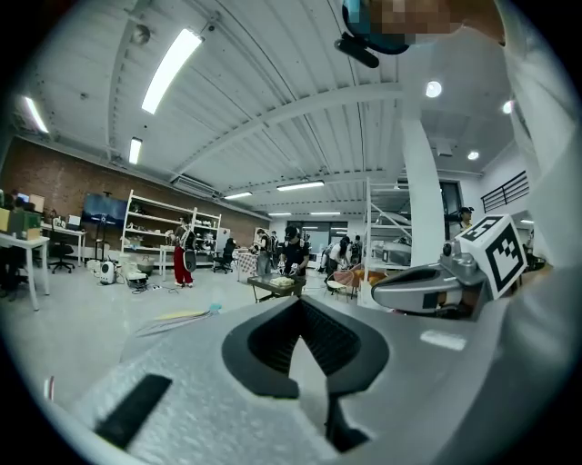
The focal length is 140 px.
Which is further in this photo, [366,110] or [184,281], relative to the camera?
[184,281]

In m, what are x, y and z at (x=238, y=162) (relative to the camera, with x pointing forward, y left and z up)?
(2.963, 1.379, 1.614)

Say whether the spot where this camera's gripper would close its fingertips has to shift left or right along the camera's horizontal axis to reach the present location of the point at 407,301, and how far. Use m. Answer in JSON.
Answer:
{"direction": "right", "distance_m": 0.122}

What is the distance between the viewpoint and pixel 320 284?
3.986 metres

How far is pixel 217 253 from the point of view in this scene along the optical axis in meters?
4.648

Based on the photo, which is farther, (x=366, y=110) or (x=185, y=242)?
(x=185, y=242)

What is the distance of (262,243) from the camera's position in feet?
11.884

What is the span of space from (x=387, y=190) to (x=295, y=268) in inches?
64.58

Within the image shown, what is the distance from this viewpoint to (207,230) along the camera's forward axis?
454.5 centimetres

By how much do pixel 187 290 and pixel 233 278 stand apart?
1.594 metres

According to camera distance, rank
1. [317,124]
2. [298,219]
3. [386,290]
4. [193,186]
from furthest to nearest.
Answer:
1. [298,219]
2. [193,186]
3. [317,124]
4. [386,290]

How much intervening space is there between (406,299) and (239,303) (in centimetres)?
274.9

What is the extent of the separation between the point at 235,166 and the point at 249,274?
9.382 feet

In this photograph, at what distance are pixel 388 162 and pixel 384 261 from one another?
2.057 m

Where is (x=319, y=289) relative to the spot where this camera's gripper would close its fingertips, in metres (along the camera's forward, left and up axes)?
(3.465, -0.645, -1.623)

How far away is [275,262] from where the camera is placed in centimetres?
391.6

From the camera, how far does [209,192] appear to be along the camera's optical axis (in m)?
4.353

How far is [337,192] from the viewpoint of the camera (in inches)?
169.40

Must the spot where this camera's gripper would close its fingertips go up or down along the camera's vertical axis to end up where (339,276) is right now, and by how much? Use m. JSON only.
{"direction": "down", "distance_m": 1.083}

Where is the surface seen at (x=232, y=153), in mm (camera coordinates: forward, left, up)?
(2601, 1387, 1659)

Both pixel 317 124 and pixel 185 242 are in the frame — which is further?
pixel 185 242

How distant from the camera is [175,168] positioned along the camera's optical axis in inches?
117.49

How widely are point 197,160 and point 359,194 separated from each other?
15.084 ft

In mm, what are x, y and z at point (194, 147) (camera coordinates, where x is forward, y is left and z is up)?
(2275, 2183, 1750)

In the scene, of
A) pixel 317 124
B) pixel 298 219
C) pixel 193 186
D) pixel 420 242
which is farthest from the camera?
pixel 298 219

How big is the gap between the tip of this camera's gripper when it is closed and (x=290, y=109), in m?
2.046

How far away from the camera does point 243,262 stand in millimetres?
3578
